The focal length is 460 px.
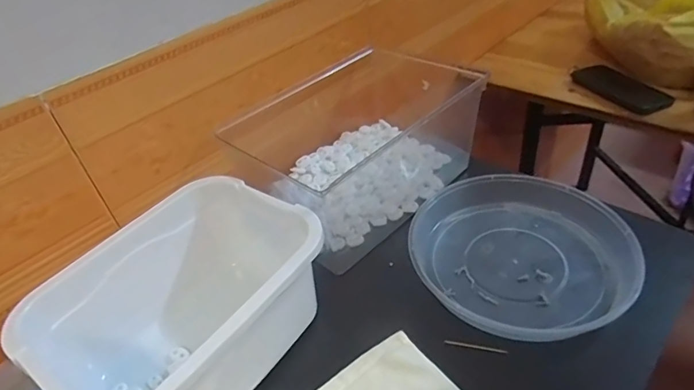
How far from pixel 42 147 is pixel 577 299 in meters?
0.559

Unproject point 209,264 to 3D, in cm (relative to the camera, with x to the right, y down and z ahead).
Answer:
(-16.2, 8.2, 54.4)

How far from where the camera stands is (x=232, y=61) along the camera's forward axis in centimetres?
55.5

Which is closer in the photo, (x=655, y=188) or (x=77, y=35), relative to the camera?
(x=77, y=35)

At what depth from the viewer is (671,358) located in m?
1.196

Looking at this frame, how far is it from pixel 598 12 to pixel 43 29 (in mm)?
1137

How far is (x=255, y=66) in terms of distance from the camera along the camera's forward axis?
0.588 metres

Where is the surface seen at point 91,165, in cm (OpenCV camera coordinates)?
(-27.0, -3.1, 48.6)

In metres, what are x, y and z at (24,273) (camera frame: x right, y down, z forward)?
(-0.338, 0.083, 0.483)

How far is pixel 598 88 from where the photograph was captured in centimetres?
84.6

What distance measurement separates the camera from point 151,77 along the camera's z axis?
19.68 inches

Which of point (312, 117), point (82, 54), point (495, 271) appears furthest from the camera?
point (82, 54)

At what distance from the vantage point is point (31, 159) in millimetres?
442

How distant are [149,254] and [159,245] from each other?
1.4cm

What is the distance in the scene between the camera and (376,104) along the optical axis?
81.2cm

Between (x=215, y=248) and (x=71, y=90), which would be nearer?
(x=71, y=90)

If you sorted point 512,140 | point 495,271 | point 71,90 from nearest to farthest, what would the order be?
point 71,90
point 495,271
point 512,140

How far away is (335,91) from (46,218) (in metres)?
0.414

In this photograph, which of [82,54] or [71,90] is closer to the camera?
[71,90]

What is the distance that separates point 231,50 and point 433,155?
322mm

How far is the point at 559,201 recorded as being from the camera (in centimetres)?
57.6

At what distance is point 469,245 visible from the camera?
0.549 metres

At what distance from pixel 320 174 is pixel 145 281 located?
10.54 inches
